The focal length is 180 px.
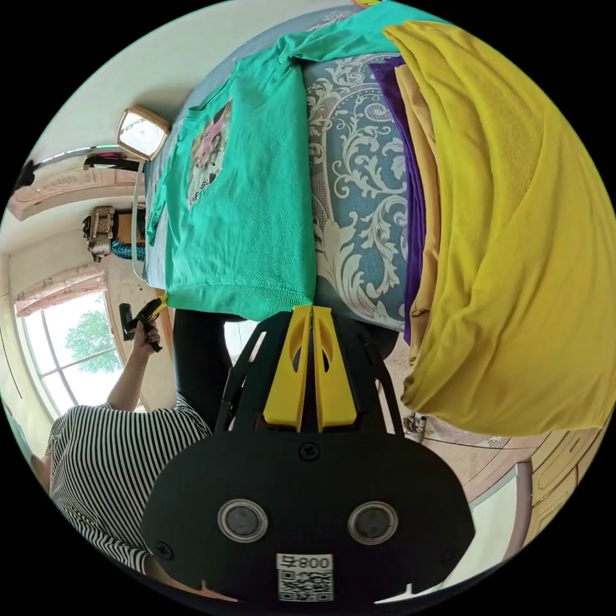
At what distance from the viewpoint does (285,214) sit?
0.629 ft

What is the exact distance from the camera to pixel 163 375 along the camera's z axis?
265.0 cm

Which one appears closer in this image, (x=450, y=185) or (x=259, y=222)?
(x=450, y=185)

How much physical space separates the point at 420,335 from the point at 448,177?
126 mm

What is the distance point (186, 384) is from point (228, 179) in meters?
0.50

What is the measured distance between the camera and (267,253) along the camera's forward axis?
0.21m

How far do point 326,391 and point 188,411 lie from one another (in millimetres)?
484

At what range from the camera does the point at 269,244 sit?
0.21m

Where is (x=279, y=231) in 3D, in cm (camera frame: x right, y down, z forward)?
(-3.7, -9.7, 20.0)

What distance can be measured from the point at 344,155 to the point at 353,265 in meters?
0.13

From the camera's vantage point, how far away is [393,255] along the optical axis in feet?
0.50

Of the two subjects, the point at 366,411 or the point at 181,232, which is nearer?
the point at 366,411

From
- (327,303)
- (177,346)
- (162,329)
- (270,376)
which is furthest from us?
(162,329)

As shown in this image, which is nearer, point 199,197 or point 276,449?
point 276,449

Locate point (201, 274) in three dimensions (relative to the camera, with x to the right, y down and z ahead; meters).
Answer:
(-0.211, -0.075, 0.306)

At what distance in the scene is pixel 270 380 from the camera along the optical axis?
2.81 inches

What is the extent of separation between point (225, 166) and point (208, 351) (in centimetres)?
44.5

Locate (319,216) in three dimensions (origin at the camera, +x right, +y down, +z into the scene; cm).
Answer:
(1.1, -10.9, 18.7)

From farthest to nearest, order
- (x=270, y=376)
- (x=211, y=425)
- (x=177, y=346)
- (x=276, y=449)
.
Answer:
1. (x=177, y=346)
2. (x=211, y=425)
3. (x=270, y=376)
4. (x=276, y=449)

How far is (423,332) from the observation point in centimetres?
13.1

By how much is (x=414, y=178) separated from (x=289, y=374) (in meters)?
0.18

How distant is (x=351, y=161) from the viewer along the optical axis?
0.495ft

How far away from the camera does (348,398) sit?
0.07 meters
